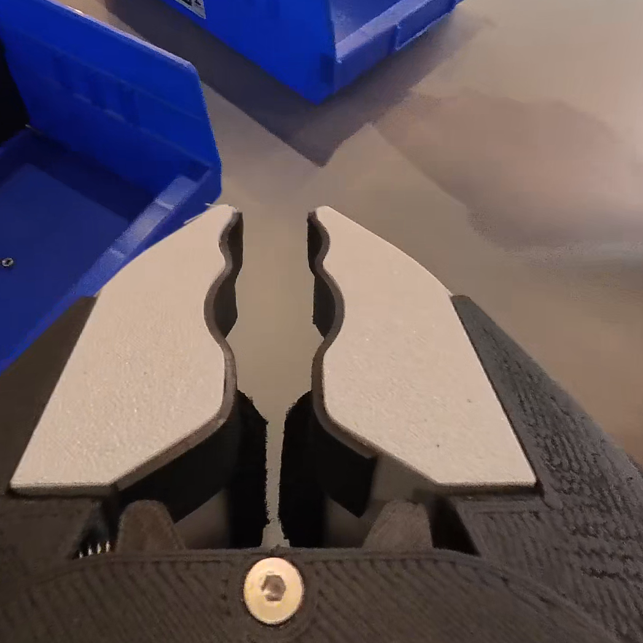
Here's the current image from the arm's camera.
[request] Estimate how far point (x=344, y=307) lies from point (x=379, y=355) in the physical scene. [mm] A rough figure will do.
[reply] about 13 mm
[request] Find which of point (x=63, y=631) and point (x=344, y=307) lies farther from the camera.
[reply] point (x=344, y=307)
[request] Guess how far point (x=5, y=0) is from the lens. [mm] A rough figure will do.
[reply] about 221 mm
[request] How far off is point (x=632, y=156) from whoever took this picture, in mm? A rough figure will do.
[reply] about 349 mm
